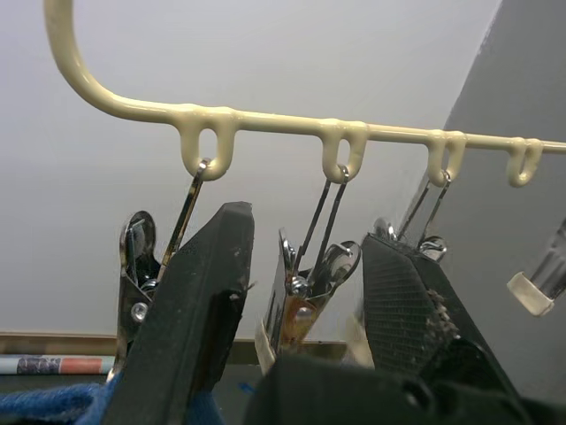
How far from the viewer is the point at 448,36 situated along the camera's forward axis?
71.9 cm

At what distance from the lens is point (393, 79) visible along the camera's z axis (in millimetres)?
746

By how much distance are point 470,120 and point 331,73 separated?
1.051 feet

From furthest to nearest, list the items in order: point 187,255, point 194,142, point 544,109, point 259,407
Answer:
point 544,109
point 194,142
point 187,255
point 259,407

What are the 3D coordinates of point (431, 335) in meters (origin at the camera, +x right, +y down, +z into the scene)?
(0.028, 0.023, 0.065)

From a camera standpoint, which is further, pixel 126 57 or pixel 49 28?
pixel 126 57

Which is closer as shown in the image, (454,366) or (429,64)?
(454,366)

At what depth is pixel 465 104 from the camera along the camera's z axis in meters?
0.75

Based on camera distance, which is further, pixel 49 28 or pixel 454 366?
pixel 49 28

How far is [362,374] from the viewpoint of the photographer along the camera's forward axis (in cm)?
4.9

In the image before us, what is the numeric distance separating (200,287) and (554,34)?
0.78 meters

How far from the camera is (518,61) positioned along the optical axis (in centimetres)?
64.6

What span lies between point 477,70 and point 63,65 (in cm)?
82.3

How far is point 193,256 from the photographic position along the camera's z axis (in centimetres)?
7.3

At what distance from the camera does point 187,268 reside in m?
0.07

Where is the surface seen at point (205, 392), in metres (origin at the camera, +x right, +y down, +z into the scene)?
(-0.013, 0.031, 0.060)

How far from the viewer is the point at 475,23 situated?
0.71 metres

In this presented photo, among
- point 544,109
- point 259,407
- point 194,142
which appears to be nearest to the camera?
point 259,407

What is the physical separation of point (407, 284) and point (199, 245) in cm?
4.7

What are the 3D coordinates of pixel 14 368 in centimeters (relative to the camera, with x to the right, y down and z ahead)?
(-54.6, 31.4, 69.6)

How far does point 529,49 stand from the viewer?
24.69 inches

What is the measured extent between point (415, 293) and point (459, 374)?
0.02 metres

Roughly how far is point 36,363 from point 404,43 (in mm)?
1011
